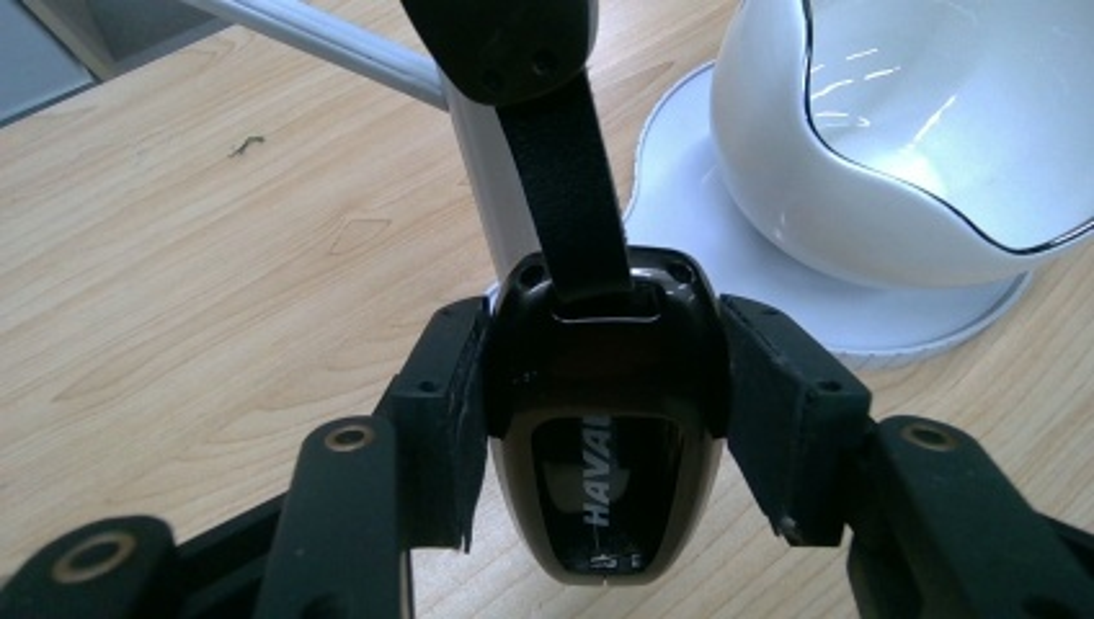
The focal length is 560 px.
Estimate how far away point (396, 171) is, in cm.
27.2
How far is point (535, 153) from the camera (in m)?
0.073
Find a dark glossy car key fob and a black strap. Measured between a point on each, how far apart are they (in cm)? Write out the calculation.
Dark glossy car key fob: at (605, 367), depth ≈ 8.7 cm
Black strap: at (548, 125), depth ≈ 7.2 cm
Gap in the image plane ≈ 3.4 cm
Depth gap = 8.7 − 7.2 = 1.5 cm
Straight-line distance = √(gap in the image plane² + depth gap²) = √(3.4² + 1.5²) = 3.7 cm
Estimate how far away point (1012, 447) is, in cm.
20.2
